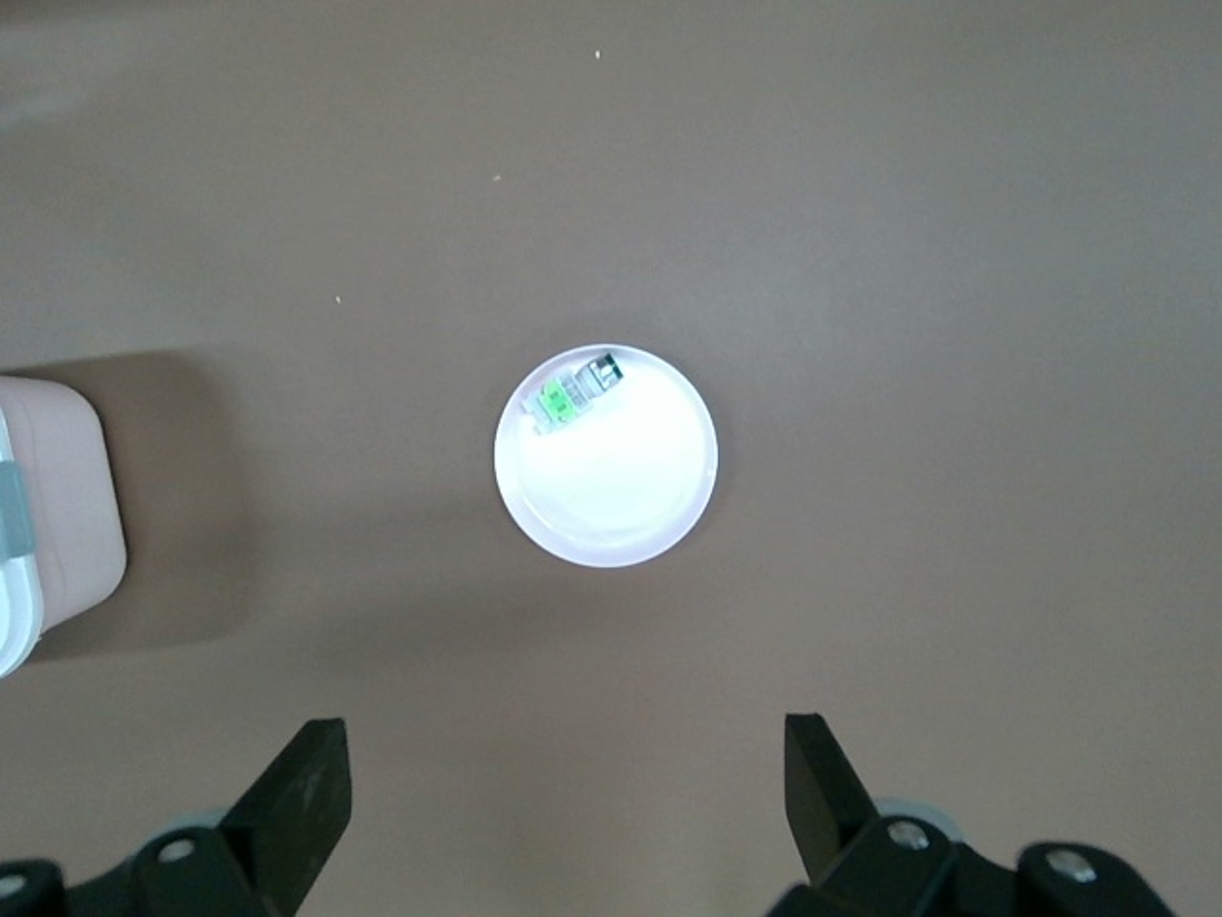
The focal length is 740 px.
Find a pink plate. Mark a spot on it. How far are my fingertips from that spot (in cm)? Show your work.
Where the fingertips would meet: pixel (566, 730), depth ≈ 16.4 cm
Pink plate: pixel (608, 457), depth ≈ 62.3 cm
Ahead = object depth − fingertip depth = 62.3 − 16.4 = 45.9 cm
Right of the fingertips ≈ 0.5 cm
Down from the fingertips ≈ -6.3 cm
Total distance = √(ahead² + right² + down²) = √(45.9² + 0.5² + (-6.3)²) = 46.3 cm
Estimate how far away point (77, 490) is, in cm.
57.7
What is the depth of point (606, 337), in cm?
61.7
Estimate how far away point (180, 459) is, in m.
0.636
